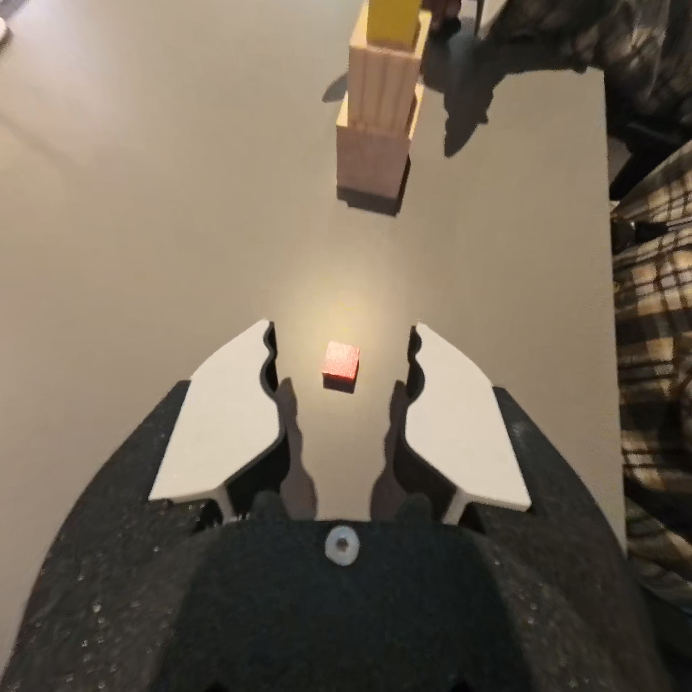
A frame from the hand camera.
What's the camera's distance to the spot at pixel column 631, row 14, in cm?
25.2 centimetres
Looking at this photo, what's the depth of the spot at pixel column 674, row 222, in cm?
25.8 centimetres
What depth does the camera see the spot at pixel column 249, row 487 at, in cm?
6.6 centimetres
